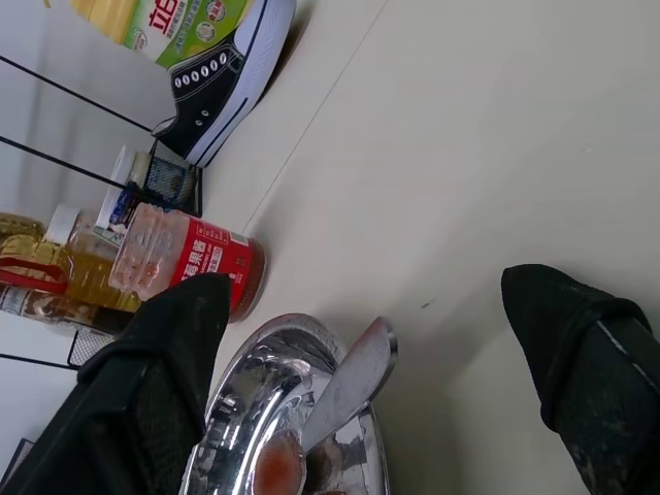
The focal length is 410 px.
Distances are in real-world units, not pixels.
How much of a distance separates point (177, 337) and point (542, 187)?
105 mm

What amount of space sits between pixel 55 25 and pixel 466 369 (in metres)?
0.642

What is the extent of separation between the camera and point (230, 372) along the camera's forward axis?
0.621 ft

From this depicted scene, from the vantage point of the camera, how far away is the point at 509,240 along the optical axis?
0.118 metres

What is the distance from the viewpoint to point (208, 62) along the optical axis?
40.7 centimetres

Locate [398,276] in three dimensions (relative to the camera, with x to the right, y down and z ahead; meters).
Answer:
(0.027, 0.010, 0.151)

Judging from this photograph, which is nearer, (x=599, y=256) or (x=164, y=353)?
(x=164, y=353)

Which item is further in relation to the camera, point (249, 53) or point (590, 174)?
point (249, 53)

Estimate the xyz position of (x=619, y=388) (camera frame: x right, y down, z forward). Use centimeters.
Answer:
(4.4, 2.1, 6.1)

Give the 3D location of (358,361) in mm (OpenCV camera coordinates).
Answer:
(8, 27, 97)

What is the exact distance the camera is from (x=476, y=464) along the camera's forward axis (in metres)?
0.099

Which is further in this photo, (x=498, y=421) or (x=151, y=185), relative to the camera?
(x=151, y=185)

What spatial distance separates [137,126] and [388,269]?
0.567 metres

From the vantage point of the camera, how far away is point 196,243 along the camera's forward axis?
22.9 cm

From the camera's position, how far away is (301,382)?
165mm

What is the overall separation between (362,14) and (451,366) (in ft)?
0.837

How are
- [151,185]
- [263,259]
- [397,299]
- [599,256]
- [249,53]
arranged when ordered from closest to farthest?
[599,256] → [397,299] → [263,259] → [249,53] → [151,185]

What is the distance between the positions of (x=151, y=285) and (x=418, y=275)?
156 mm

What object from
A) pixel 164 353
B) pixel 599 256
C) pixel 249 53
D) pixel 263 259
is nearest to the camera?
pixel 164 353

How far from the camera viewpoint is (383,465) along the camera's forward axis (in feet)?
0.319

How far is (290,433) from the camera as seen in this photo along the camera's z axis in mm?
165

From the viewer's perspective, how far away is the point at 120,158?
49.7cm

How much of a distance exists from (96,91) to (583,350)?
25.89 inches
